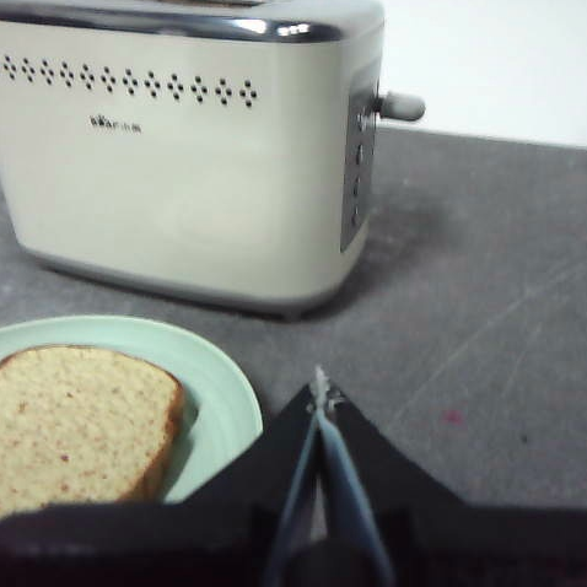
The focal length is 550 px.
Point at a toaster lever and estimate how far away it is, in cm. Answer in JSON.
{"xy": [399, 107], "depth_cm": 35.4}
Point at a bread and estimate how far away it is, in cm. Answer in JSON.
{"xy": [30, 427], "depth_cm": 25.3}
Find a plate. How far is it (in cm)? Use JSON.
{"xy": [227, 407], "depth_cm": 28.2}
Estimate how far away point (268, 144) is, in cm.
29.5
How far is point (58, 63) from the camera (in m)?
0.301
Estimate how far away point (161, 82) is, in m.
0.289
